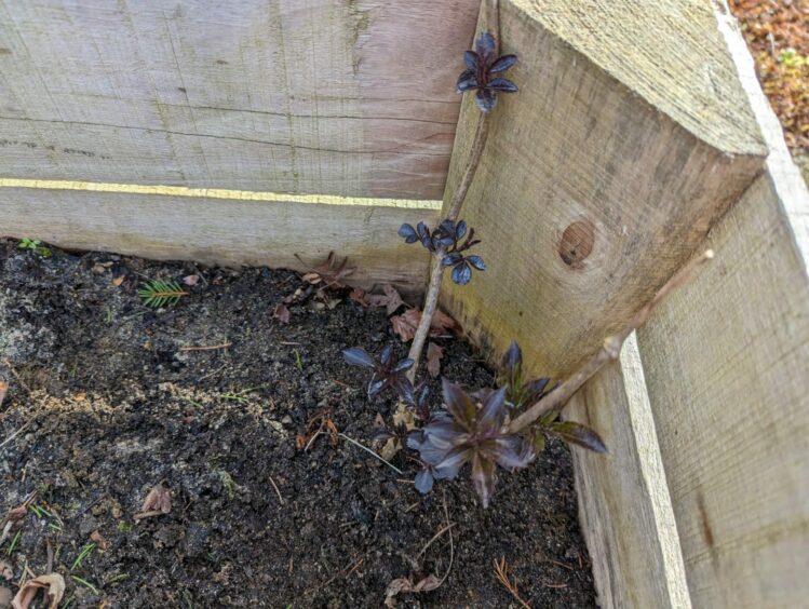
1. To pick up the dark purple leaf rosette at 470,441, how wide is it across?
6.0 centimetres
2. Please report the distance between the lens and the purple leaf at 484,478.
40.1 centimetres
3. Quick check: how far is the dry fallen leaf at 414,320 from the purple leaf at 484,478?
21.9 centimetres
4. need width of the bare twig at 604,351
0.8 centimetres
